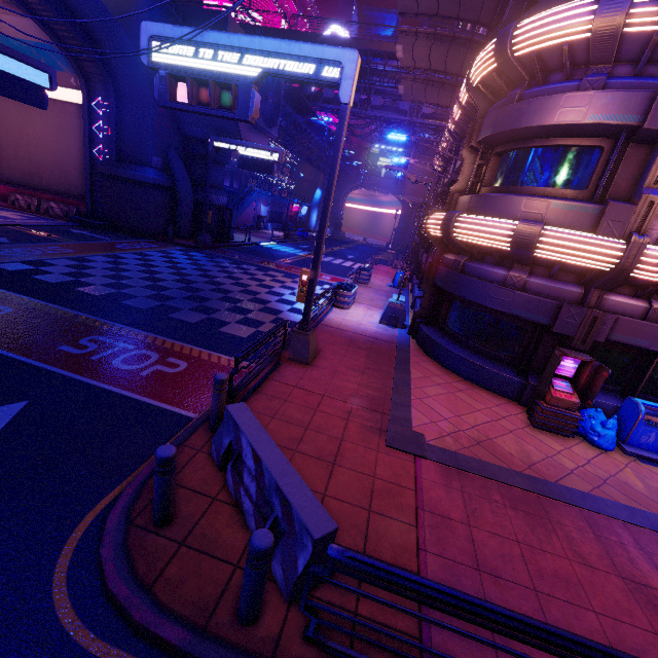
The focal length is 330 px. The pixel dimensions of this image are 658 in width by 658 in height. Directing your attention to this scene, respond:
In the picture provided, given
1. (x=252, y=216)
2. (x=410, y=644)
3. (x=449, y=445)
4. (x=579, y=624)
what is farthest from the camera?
(x=252, y=216)

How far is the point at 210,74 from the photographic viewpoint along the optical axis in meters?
7.74

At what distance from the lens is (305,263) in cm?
2688

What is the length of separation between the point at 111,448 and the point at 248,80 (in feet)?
26.7

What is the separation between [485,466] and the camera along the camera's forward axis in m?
6.33

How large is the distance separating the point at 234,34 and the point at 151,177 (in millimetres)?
17691

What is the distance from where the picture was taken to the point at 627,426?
26.5 feet

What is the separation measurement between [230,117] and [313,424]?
7.38 metres

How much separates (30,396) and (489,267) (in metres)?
11.3

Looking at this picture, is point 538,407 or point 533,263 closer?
point 538,407

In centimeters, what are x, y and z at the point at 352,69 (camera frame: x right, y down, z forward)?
(50, -557, 706)

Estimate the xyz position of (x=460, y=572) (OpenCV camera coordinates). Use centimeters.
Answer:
(168, 312, 422)

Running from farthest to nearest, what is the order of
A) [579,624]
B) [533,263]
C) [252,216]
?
[252,216], [533,263], [579,624]

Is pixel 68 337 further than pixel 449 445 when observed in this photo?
Yes

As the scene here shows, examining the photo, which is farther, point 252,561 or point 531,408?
point 531,408

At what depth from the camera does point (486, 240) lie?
9.05 meters

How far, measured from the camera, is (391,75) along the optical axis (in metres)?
31.7

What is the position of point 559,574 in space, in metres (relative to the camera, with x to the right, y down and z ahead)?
(3.14, 3.34, 4.48)

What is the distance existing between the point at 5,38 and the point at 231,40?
997 inches

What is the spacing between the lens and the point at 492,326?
1016cm

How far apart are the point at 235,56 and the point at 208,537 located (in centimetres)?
948

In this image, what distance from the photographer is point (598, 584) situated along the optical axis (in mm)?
4453

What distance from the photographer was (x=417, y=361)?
10.9 m
